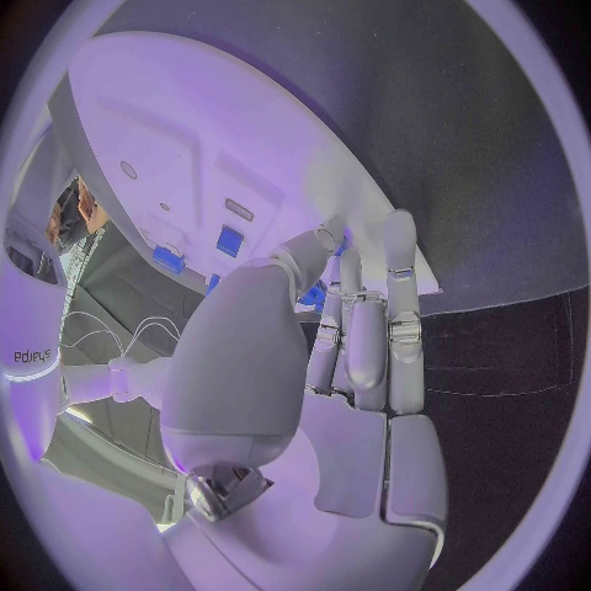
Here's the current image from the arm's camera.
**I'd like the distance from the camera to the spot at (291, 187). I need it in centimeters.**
About 10.1 cm

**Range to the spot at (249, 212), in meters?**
About 0.117 m

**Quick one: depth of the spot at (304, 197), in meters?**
About 0.105 m

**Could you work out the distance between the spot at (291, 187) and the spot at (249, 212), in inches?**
About 1.5 in

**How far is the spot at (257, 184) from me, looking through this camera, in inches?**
About 3.9 in

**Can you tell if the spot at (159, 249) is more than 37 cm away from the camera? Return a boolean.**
False

